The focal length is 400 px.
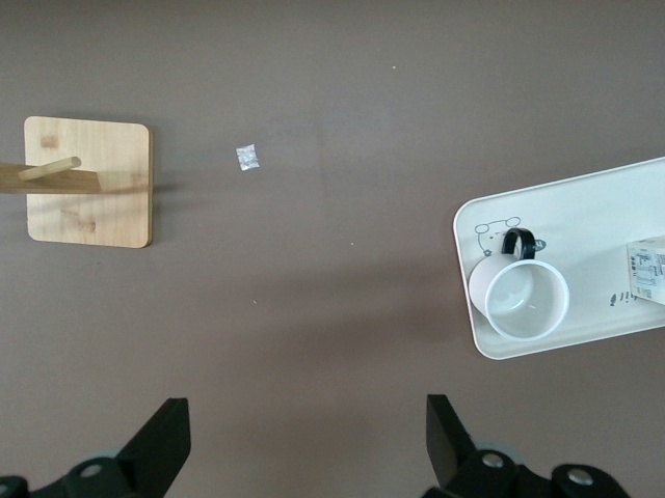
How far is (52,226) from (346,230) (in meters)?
0.39

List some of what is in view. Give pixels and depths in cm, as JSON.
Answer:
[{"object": "milk", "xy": [646, 272], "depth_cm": 50.2}, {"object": "small scrap", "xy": [246, 158], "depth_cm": 52.3}, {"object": "cup", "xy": [520, 301], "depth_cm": 54.2}]

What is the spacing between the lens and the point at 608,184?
517 millimetres

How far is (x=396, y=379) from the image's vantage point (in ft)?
1.84

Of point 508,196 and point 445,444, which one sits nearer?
point 445,444

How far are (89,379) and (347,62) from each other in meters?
0.56

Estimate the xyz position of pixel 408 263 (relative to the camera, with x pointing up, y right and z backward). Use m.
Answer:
(-0.013, 0.098, -0.538)

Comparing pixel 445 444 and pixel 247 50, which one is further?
pixel 247 50

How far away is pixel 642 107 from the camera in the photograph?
0.50m

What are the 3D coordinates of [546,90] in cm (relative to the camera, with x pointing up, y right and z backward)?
(20.6, 26.5, -50.4)

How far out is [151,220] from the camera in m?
0.54

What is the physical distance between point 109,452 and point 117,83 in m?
0.52

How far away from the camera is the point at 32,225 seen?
0.53m

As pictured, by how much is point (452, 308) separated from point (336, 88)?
327 millimetres

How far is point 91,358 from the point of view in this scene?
0.56 metres

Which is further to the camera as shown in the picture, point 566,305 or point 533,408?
point 533,408

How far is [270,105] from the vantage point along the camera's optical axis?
0.51m

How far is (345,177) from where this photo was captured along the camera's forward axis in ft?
1.72
